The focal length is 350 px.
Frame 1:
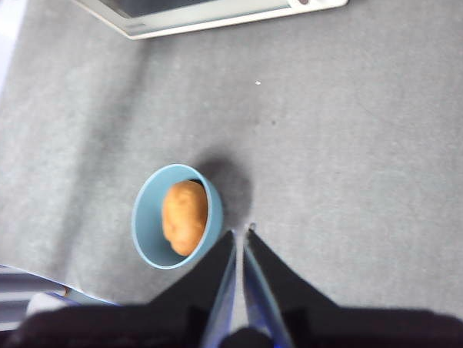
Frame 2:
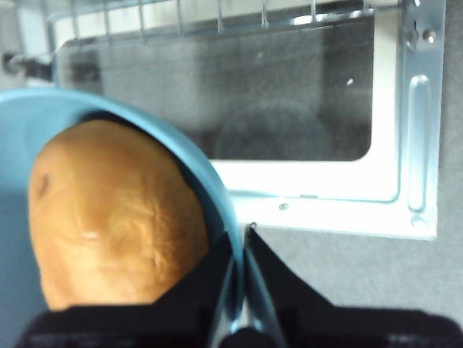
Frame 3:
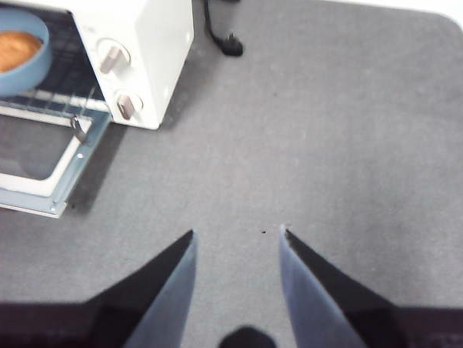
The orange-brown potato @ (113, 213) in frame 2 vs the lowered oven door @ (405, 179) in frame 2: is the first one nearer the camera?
Yes.
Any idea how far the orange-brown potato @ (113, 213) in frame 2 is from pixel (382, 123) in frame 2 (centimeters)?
Roughly 14.9 cm.
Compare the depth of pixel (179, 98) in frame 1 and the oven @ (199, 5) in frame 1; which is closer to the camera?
The oven @ (199, 5) in frame 1.
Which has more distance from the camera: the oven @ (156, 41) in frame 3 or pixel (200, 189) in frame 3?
Pixel (200, 189) in frame 3.
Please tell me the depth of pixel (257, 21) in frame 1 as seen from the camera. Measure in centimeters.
Roughly 46.8 cm.
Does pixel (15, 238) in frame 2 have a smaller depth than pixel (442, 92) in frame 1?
Yes.
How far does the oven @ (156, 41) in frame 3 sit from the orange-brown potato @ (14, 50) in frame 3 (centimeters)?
Roughly 16.3 cm.
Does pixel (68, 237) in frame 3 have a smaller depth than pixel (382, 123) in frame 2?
No.
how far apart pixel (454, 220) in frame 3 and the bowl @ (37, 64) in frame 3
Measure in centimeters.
Roughly 56.7 cm.
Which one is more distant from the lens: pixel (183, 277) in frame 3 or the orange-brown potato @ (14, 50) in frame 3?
The orange-brown potato @ (14, 50) in frame 3.
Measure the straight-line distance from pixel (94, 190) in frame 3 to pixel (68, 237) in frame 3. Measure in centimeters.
Roughly 6.8 cm.
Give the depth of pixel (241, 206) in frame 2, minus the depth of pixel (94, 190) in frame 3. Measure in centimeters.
-23.9 cm.
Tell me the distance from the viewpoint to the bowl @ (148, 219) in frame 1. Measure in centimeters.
Roughly 44.6 cm.
